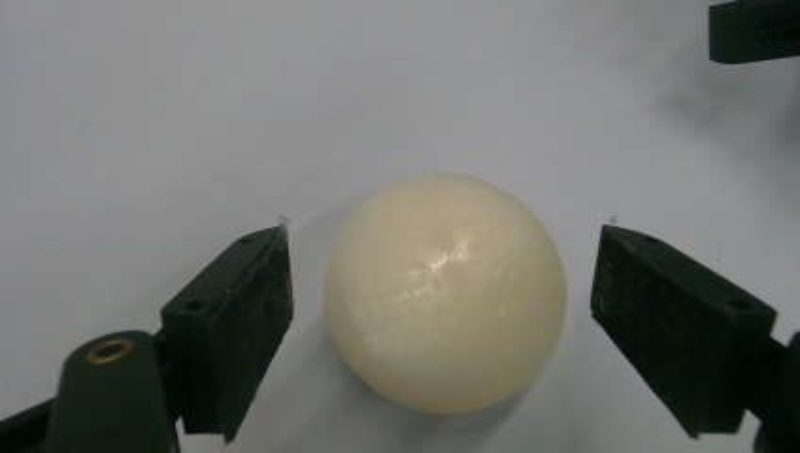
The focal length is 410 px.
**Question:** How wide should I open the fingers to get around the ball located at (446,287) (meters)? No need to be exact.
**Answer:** My estimate is 0.06 m.

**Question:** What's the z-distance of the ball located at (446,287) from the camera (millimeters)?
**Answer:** It's 102 mm away.

